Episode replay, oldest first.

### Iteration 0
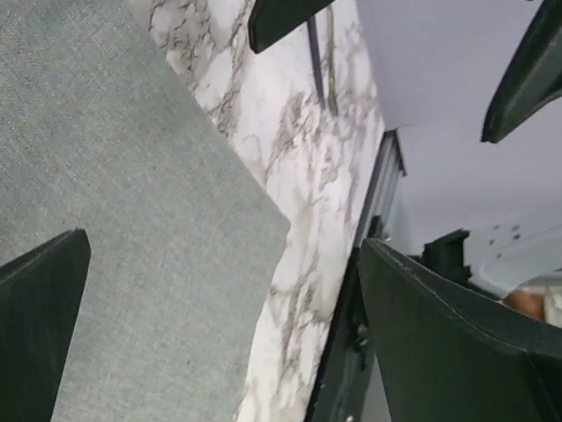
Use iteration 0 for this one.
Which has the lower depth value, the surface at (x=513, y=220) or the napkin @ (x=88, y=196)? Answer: the napkin @ (x=88, y=196)

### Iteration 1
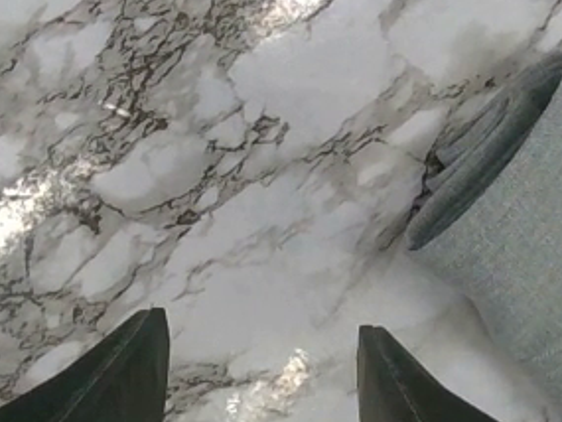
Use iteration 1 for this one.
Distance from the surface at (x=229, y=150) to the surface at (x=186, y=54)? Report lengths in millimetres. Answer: about 36 mm
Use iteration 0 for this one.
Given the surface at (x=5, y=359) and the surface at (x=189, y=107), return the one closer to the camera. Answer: the surface at (x=5, y=359)
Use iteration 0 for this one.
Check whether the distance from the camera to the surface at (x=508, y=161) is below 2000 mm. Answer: yes
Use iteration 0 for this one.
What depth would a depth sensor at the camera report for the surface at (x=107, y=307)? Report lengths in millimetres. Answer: about 230 mm
